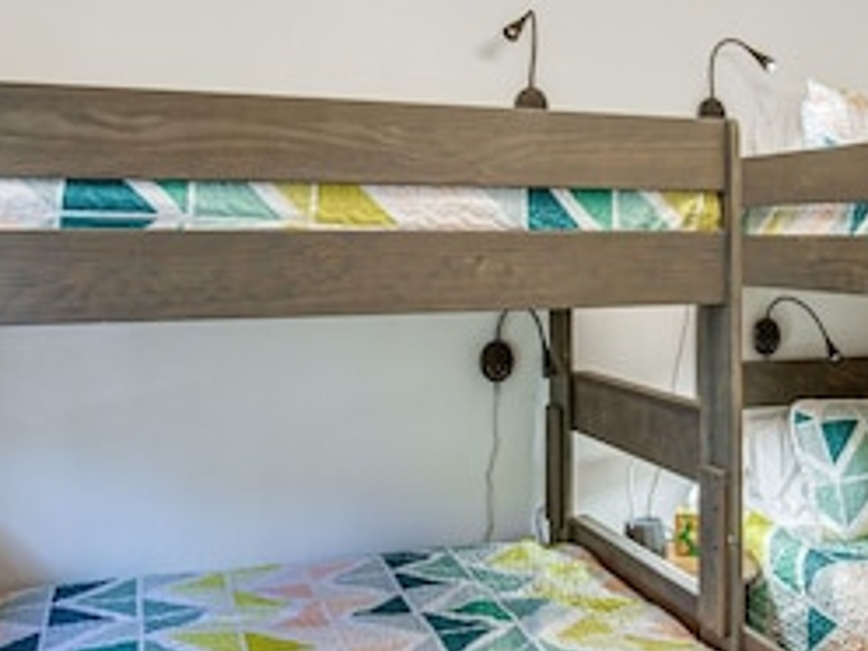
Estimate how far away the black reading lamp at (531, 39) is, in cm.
306.4
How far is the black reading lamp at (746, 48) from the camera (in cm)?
336.6
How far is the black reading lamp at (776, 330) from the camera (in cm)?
340.0
